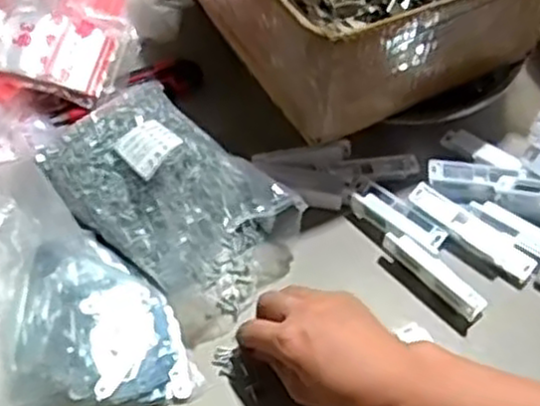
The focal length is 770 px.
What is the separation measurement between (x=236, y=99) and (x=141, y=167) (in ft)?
0.674

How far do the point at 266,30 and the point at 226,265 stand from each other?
198 millimetres

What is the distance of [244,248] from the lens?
65.6 centimetres

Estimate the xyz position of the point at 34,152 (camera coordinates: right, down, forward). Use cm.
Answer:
(-20.8, -4.5, 67.4)

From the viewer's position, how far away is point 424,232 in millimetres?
641

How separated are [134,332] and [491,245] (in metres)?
0.307

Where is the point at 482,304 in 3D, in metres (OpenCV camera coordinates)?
(0.172, 0.081, 0.621)

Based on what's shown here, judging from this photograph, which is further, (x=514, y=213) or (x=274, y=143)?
(x=274, y=143)

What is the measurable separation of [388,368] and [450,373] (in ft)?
0.131

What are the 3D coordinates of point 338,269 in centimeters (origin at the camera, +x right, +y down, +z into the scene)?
(6.1, 5.9, 68.2)

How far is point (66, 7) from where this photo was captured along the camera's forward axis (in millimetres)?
764

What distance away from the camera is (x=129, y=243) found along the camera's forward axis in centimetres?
62.3

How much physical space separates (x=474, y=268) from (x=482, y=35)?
0.646 ft

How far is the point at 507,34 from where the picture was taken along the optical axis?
66.8cm

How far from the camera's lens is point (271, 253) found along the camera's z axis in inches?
25.86

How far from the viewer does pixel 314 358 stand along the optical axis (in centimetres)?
51.9

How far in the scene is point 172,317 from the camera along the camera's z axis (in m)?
0.597

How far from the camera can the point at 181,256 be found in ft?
2.097

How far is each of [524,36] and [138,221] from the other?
37.6cm
